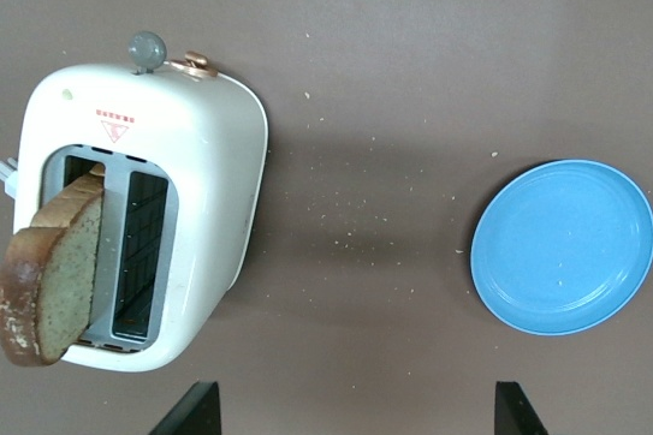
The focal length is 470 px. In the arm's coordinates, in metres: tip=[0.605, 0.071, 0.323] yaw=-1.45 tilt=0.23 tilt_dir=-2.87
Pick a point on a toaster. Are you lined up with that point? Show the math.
Toaster: at (174, 129)
Spot straight below the gripper: (366, 174)
Error right in the image ≈ -0.119 m
Error up in the image ≈ 0.073 m
Image right, in the arm's axes = (cos(yaw), sin(yaw)) = (cos(-1.45), sin(-1.45)) = (0.121, -0.993)
Image up, in the arm's axes = (-sin(yaw), cos(yaw)) = (0.993, 0.121)
Move = error right * image right + error up * image up = -0.119 * (0.121, -0.993) + 0.073 * (0.993, 0.121) = (0.058, 0.127) m
Goal = tip + move = (0.605, 0.071) + (0.058, 0.127) = (0.663, 0.198) m
Distance to move = sqrt(0.058^2 + 0.127^2) = 0.140 m
Lined up (within 0.02 m)? 0.140 >= 0.02, so no
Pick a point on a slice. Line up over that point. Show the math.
Slice: at (49, 264)
Spot straight below the gripper: (366, 174)
Error right in the image ≈ -0.178 m
Error up in the image ≈ 0.005 m, after correcting for the viewing angle (in raw pixels, the point is below the landing spot)
Image right, in the arm's axes = (cos(yaw), sin(yaw)) = (cos(-1.45), sin(-1.45)) = (0.121, -0.993)
Image up, in the arm's axes = (-sin(yaw), cos(yaw)) = (0.993, 0.121)
Move = error right * image right + error up * image up = -0.178 * (0.121, -0.993) + 0.005 * (0.993, 0.121) = (-0.017, 0.177) m
Goal = tip + move = (0.605, 0.071) + (-0.017, 0.177) = (0.588, 0.248) m
Distance to move = sqrt((-0.017)^2 + 0.177^2) = 0.178 m
Lined up already (within 0.02 m)? 0.178 >= 0.02, so no
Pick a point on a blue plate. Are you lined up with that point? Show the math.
Blue plate: at (562, 251)
Spot straight below the gripper: (366, 174)
Error right in the image ≈ 0.212 m
Error up in the image ≈ -0.091 m
Image right, in the arm's axes = (cos(yaw), sin(yaw)) = (cos(-1.45), sin(-1.45)) = (0.121, -0.993)
Image up, in the arm's axes = (-sin(yaw), cos(yaw)) = (0.993, 0.121)
Move = error right * image right + error up * image up = 0.212 * (0.121, -0.993) + (-0.091) * (0.993, 0.121) = (-0.065, -0.222) m
Goal = tip + move = (0.605, 0.071) + (-0.065, -0.222) = (0.540, -0.151) m
Distance to move = sqrt((-0.065)^2 + (-0.222)^2) = 0.231 m
Lined up (within 0.02 m)? 0.231 >= 0.02, so no
